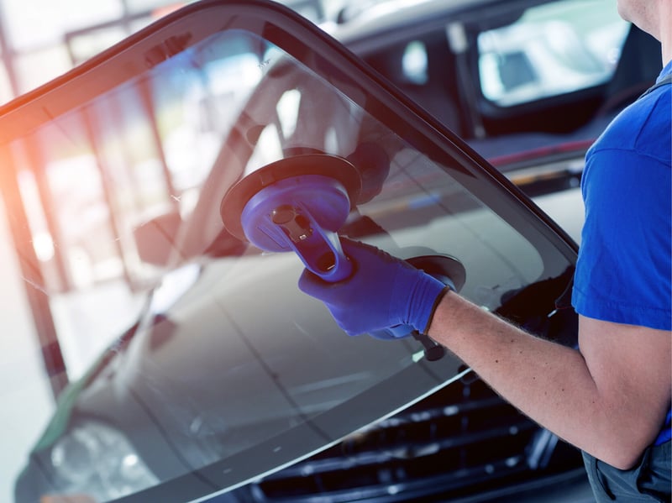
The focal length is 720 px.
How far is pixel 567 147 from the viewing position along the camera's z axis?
2674 millimetres

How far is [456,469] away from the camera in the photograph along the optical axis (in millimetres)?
1807

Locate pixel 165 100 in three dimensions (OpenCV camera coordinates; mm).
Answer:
(-375, -332, 1590)

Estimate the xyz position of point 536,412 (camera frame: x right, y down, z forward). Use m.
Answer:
(0.26, 0.21, 0.95)

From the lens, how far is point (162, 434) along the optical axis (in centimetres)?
137

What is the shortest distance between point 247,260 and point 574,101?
2042 millimetres

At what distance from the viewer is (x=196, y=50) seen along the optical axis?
91 cm

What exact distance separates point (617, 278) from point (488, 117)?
87.4 inches

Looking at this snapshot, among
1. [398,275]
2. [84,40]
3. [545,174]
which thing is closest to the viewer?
[398,275]

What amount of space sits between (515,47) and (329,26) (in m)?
0.78

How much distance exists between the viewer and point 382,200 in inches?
43.2

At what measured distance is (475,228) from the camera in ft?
3.90

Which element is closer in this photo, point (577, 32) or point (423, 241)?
point (423, 241)

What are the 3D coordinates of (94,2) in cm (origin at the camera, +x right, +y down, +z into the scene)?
(-190, -196, 570)

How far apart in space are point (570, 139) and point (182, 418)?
2.08m

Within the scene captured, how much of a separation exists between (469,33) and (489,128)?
0.38m

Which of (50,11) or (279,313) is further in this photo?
(50,11)

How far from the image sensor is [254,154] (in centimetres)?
106

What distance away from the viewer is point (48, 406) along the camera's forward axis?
143 centimetres

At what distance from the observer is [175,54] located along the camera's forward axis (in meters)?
0.87

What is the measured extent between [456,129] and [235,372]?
1.85m

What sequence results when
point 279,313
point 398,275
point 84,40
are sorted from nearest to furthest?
point 398,275, point 279,313, point 84,40
